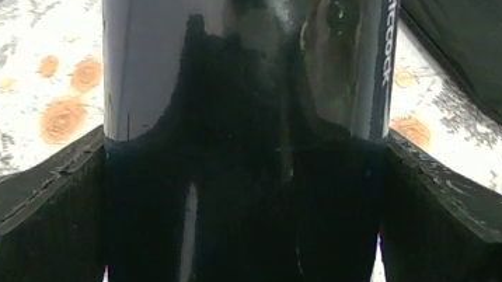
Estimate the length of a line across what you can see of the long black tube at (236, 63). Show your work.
Actual span ≈ 5.6 cm
Endpoints: (105, 63), (391, 63)
Span in pixels = 391 - 105 = 286 px
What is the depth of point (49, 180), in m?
0.102
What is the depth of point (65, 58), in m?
0.449
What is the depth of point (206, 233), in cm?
10.1
